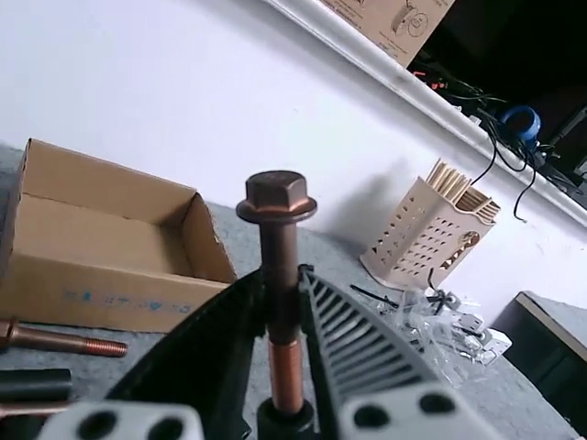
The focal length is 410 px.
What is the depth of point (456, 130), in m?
0.66
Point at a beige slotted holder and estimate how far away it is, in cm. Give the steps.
Location: (426, 236)
Opposite edges: (392, 287), (461, 194)
Size in pixels = sqrt((461 - 392)^2 + (287 - 194)^2) = 116 px
True size: about 19.0 cm
Distance from the camera = focal length * true size / size in pixels = 410 * 19.0 / 116 = 67.2 cm
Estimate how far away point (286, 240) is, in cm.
11.8
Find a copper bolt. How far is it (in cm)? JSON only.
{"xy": [15, 335], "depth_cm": 23.1}
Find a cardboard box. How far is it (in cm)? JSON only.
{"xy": [111, 247], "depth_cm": 35.0}
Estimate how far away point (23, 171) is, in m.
0.31
